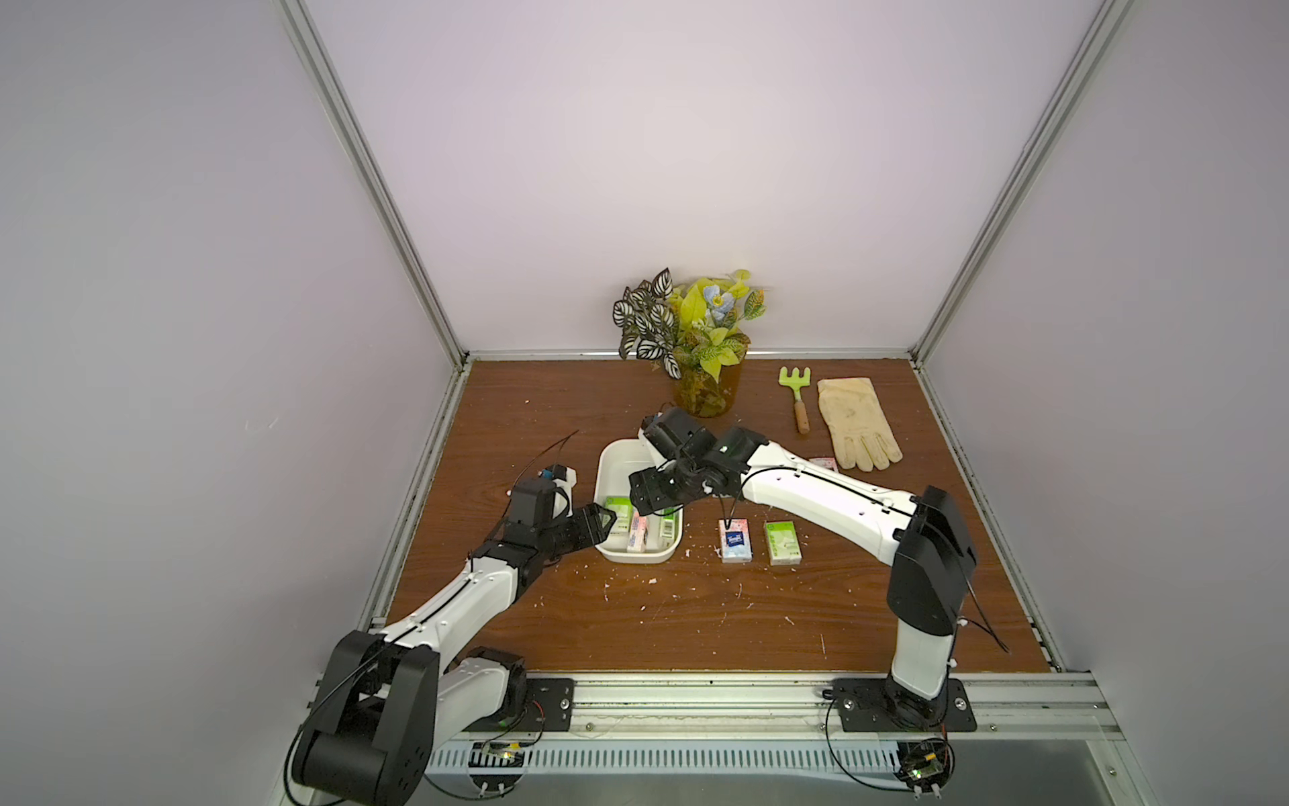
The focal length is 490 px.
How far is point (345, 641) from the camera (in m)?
0.442
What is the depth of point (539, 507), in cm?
70.6
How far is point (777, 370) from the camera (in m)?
1.170
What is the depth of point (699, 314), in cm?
98.9
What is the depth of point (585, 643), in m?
0.814
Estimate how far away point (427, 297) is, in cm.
109.9
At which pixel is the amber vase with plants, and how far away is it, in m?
(695, 326), 0.984 m
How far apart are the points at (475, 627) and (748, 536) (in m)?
0.514
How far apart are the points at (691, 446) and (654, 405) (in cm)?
50.8
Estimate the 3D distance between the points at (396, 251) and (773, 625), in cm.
102.4
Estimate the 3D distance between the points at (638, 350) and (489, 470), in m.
0.408
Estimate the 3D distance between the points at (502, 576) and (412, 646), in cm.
15.1
